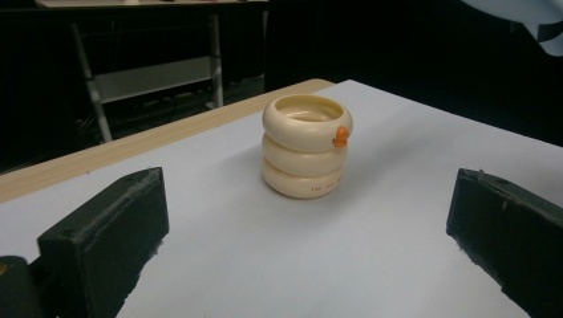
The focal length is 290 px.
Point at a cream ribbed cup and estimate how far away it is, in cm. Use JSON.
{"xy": [306, 145], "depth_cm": 29.8}
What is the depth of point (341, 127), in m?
0.298
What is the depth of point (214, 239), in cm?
28.7
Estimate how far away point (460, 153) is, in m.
0.462
